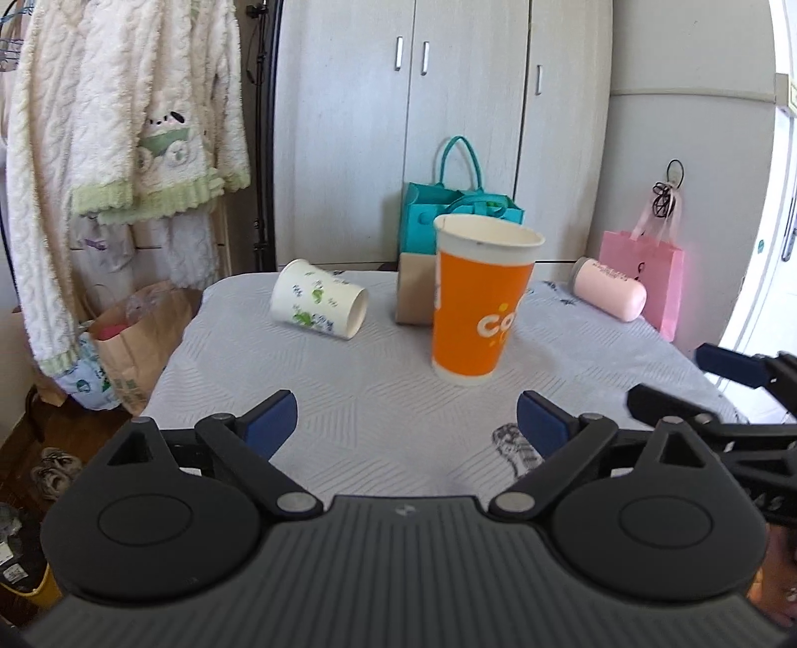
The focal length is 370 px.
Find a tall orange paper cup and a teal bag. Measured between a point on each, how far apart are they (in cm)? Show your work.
Tall orange paper cup: at (485, 257), depth ≈ 25.4 cm
Teal bag: at (424, 203), depth ≈ 89.3 cm
Offset across the image ≈ 22.1 cm
Depth offset = 89.3 - 25.4 = 63.9 cm
Distance = √(offset across the image² + depth offset²) = √(22.1² + 63.9²) = 67.6 cm
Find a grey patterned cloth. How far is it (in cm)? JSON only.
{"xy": [380, 426], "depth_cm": 26.4}
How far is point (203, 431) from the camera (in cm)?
8.1
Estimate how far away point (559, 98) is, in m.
0.939
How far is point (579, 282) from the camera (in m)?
0.490
